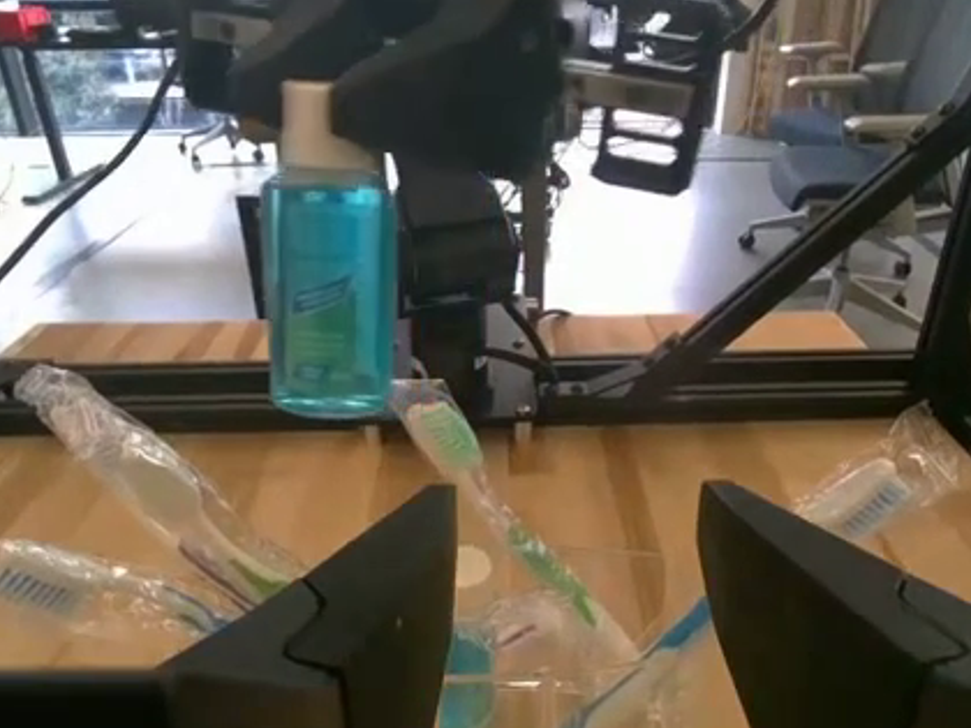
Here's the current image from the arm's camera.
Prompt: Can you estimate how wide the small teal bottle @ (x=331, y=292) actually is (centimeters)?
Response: About 3.3 cm

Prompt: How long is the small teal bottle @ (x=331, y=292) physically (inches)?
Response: About 3.4 in

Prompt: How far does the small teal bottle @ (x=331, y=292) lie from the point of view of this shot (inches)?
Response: About 7.7 in

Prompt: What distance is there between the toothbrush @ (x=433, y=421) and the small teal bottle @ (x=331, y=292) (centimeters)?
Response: About 6.4 cm

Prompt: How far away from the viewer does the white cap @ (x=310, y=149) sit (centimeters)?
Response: About 18.3 cm

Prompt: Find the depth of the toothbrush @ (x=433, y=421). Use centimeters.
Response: About 24.4 cm

